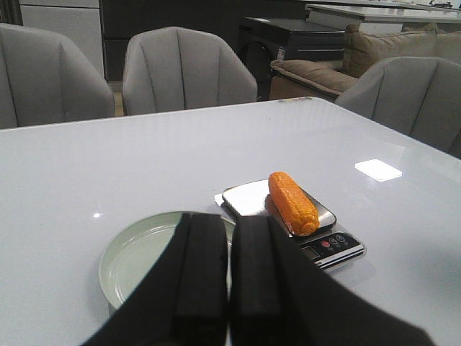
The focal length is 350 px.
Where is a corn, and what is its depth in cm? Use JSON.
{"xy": [297, 209], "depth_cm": 47.7}
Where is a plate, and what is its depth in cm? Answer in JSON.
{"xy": [135, 249], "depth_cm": 46.8}
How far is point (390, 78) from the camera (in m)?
1.19
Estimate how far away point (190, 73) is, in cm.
127.8
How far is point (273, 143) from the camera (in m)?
0.84
